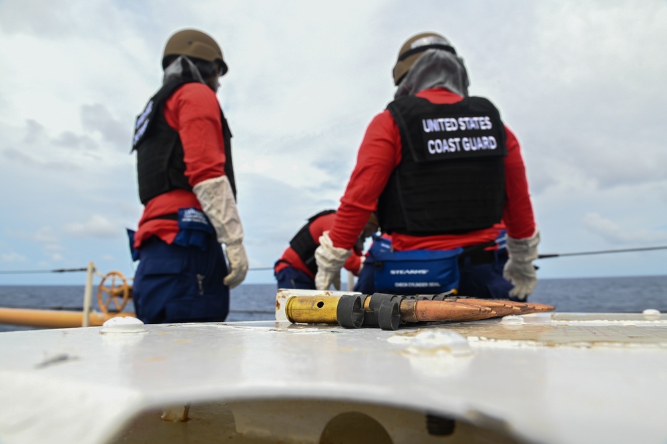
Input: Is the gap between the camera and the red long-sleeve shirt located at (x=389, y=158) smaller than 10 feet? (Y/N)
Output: Y.
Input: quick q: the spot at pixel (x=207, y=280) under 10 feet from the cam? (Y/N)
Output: Y.
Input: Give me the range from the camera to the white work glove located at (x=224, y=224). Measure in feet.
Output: 7
